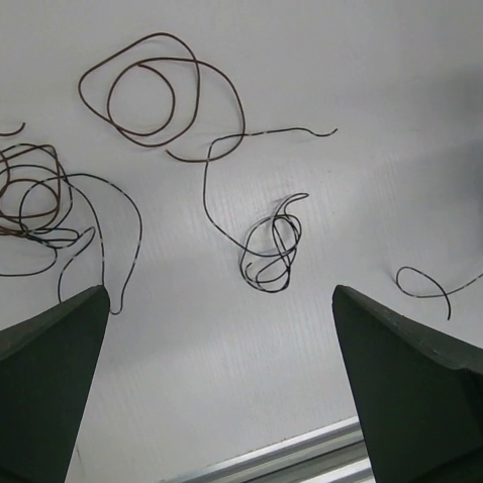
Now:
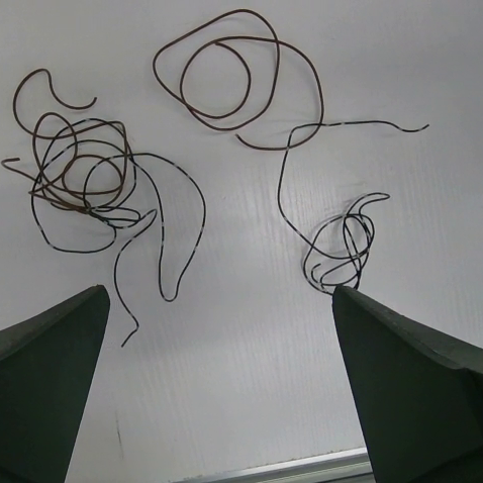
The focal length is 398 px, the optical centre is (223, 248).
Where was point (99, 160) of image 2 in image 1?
[33, 183]
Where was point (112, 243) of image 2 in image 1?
[53, 263]
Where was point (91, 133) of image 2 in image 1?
[22, 158]
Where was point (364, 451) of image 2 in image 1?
[314, 434]
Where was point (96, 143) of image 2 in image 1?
[28, 168]
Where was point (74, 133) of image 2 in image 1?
[5, 159]
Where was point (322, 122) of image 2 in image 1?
[245, 133]
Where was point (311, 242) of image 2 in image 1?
[243, 244]
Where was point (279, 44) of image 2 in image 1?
[198, 64]
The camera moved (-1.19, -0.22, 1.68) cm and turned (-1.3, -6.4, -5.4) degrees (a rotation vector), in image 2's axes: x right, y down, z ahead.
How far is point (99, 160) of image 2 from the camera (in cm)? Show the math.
Same point in image 1: (33, 183)
Lens distortion: small
Corrected for the turn = (33, 183) rotated by (1.3, 6.4, 5.4) degrees = (91, 162)
Parallax in x = 91 - 99 = -8 px, too small to triangulate
Estimated depth ≈ 28.0 cm
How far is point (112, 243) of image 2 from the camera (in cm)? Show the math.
Same point in image 1: (53, 263)
Lens distortion: small
Corrected for the turn = (53, 263) rotated by (1.3, 6.4, 5.4) degrees = (103, 240)
Parallax in x = 103 - 112 = -9 px, too small to triangulate
Estimated depth ≈ 28.2 cm
